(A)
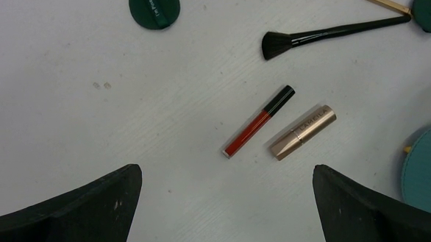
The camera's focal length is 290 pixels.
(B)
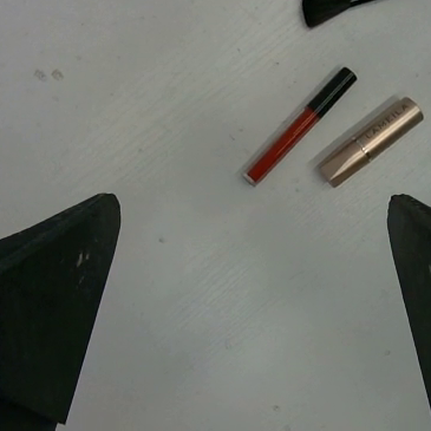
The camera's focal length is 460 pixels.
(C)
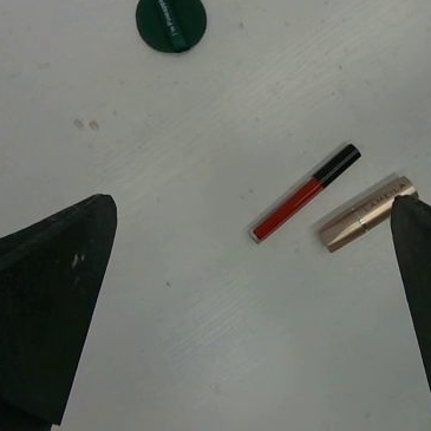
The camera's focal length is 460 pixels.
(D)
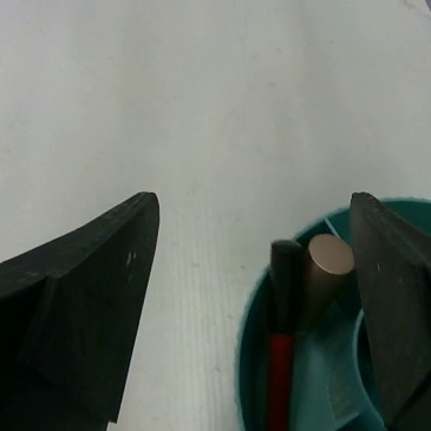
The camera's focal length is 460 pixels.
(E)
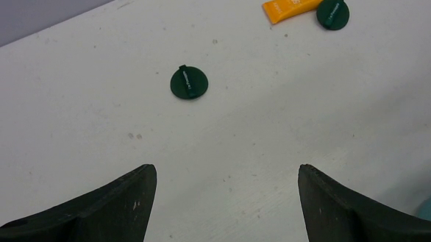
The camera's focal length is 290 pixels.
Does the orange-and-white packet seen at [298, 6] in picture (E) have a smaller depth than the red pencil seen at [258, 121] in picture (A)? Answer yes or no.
No.

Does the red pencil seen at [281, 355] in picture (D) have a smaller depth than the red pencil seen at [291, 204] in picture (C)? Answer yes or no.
Yes.

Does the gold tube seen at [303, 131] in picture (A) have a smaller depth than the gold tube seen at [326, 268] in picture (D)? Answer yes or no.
No.

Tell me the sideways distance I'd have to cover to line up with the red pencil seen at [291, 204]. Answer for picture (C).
2.2 cm right.

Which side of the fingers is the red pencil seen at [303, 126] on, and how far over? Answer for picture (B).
2.8 cm right.

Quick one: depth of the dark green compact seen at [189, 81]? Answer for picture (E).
38.9 cm.

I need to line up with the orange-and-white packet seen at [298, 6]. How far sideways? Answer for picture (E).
10.0 cm right.

